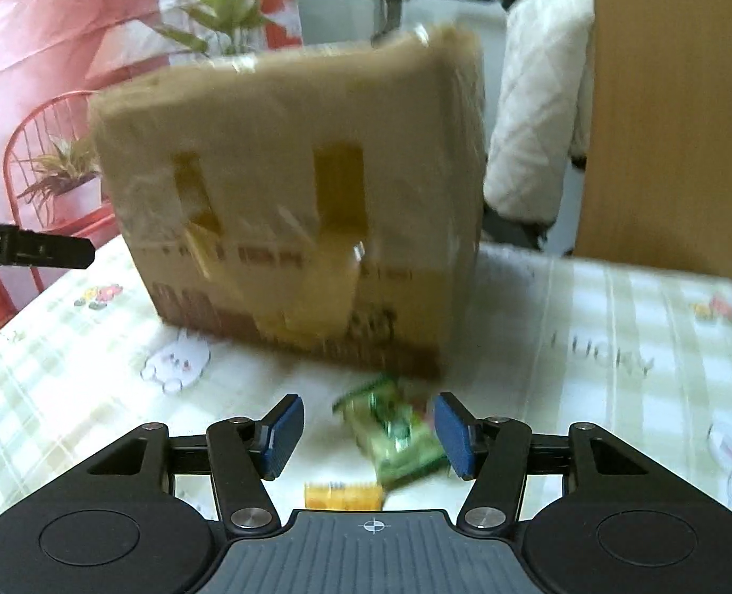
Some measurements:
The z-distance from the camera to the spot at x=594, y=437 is 0.078m.
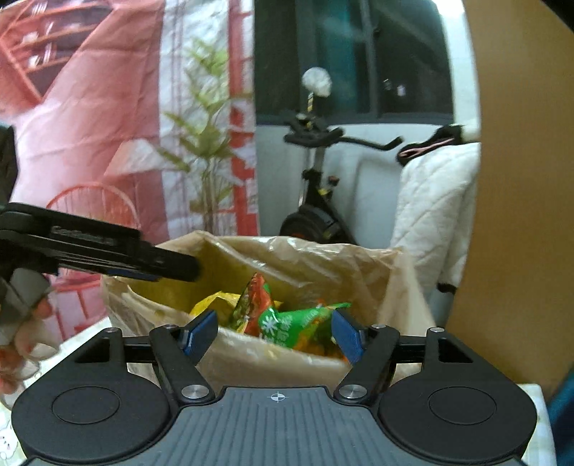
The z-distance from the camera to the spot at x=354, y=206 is 1.469m.
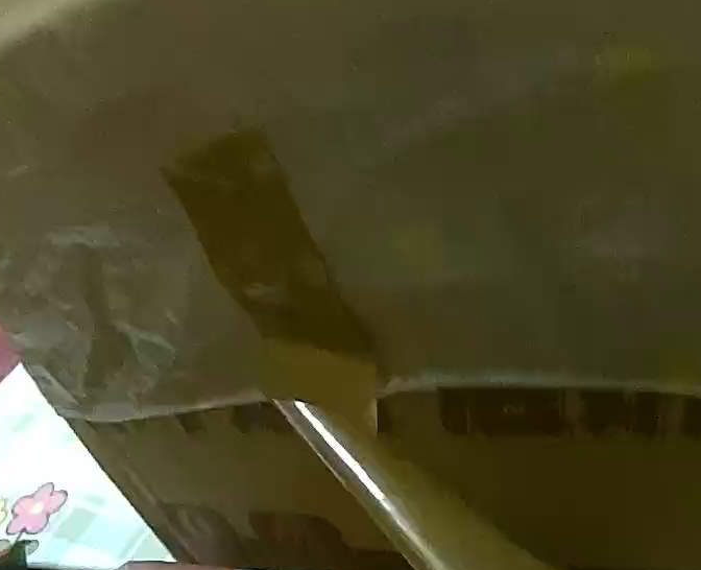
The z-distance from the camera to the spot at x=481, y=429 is 0.168m.
